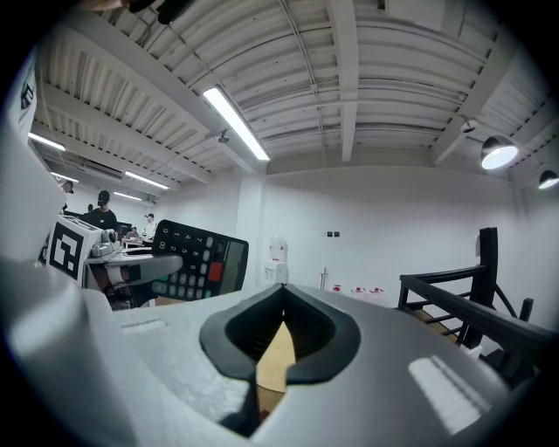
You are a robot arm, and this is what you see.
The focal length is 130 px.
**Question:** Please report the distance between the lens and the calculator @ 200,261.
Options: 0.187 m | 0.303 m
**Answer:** 0.187 m

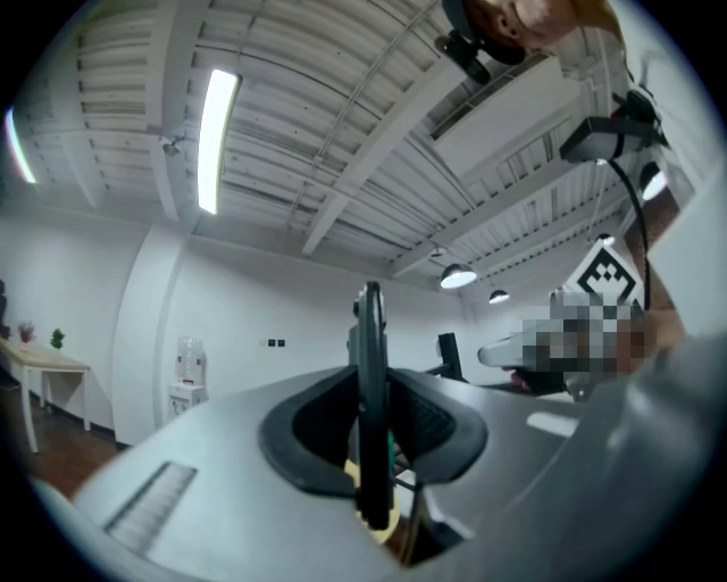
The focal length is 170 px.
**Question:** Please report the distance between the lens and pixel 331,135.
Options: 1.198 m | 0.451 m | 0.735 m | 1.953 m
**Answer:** 1.198 m

